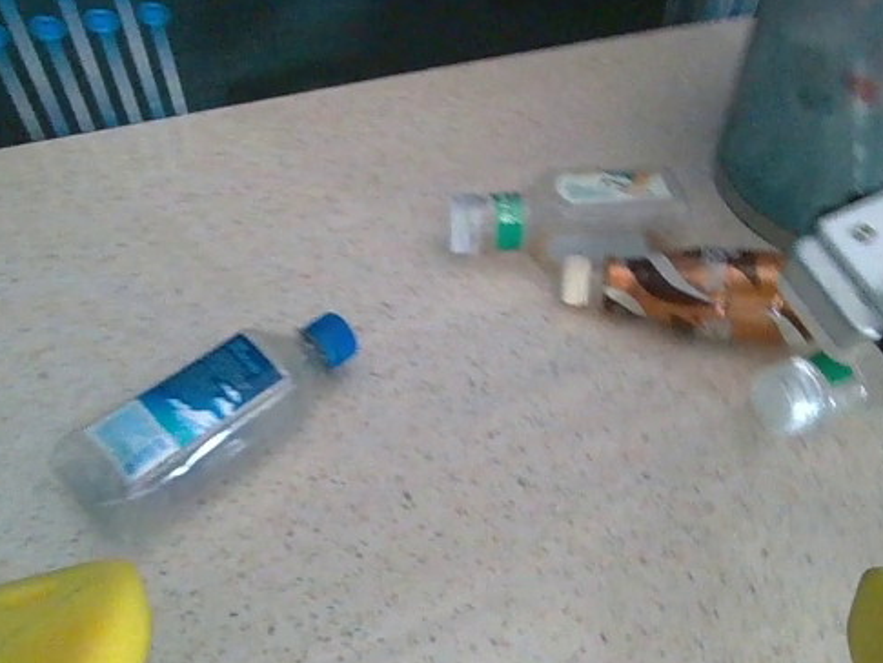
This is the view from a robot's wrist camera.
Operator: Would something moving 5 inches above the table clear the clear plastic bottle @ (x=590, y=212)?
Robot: Yes.
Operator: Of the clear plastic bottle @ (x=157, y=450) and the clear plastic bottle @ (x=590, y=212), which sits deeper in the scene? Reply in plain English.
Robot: Between the clear plastic bottle @ (x=157, y=450) and the clear plastic bottle @ (x=590, y=212), the object deeper in the scene is the clear plastic bottle @ (x=590, y=212).
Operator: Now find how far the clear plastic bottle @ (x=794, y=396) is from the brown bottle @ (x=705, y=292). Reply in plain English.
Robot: Measured point to point, the brown bottle @ (x=705, y=292) and the clear plastic bottle @ (x=794, y=396) are 3.3 inches apart.
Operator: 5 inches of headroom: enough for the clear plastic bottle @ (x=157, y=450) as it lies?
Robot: Yes.
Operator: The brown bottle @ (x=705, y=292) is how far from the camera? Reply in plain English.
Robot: The range from the camera to the brown bottle @ (x=705, y=292) is 17.3 inches.
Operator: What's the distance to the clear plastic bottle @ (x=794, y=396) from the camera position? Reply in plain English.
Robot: The depth of the clear plastic bottle @ (x=794, y=396) is 15.7 inches.
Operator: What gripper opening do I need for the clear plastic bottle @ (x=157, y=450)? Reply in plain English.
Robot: The clear plastic bottle @ (x=157, y=450) is approximately 2.2 inches in width.
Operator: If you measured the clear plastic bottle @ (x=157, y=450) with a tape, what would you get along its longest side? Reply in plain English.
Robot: The true length of the clear plastic bottle @ (x=157, y=450), not its pixel size, is 6.3 inches.
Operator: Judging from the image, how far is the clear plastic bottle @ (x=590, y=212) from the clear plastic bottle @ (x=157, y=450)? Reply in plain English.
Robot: Measured point to point, the clear plastic bottle @ (x=590, y=212) and the clear plastic bottle @ (x=157, y=450) are 11.7 inches apart.
